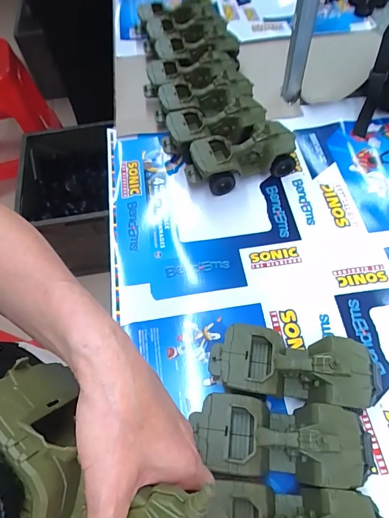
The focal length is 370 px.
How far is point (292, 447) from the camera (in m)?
0.380
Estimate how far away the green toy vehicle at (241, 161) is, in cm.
64.2
